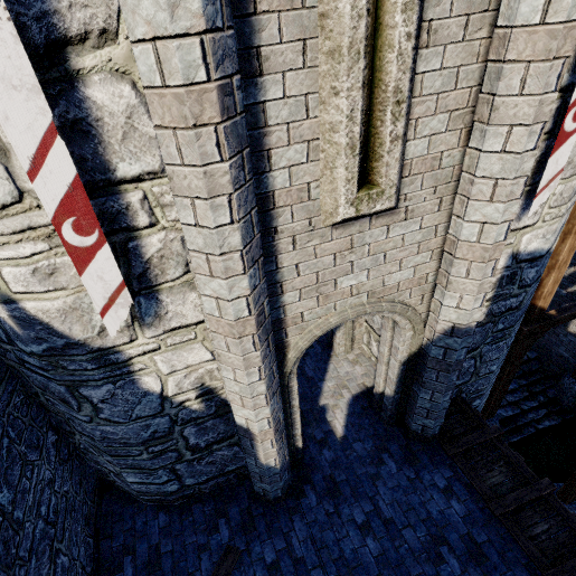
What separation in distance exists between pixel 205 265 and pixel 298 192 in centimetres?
117

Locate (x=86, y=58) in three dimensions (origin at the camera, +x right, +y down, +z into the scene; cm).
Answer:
(-138, -157, 238)

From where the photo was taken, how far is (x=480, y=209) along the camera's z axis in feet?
12.9

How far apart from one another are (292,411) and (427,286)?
105 inches

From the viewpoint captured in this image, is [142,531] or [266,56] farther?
[142,531]

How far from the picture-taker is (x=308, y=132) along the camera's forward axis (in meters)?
3.19

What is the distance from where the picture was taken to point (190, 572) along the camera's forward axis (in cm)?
517

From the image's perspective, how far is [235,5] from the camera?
250 cm

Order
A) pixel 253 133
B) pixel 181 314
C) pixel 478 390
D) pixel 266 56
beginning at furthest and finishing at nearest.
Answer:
pixel 478 390 > pixel 181 314 > pixel 253 133 > pixel 266 56

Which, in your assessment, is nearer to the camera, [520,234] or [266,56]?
[266,56]

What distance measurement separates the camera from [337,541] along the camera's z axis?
17.8ft

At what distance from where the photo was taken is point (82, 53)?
236cm

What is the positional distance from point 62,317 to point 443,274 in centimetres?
436

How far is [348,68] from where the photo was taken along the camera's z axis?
2889mm

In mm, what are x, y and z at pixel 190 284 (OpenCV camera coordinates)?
(-1019, -33, 3660)

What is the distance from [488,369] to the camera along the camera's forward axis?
7.13 m

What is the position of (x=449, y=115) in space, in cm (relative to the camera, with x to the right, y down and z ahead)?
(156, -168, 363)

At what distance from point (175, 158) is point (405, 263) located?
3118mm

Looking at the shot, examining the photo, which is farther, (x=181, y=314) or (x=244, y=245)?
(x=181, y=314)

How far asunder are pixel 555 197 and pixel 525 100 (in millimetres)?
2291

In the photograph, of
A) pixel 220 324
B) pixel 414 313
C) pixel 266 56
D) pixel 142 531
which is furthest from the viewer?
pixel 142 531

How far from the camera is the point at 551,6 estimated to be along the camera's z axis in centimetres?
288

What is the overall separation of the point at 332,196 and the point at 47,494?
527 cm
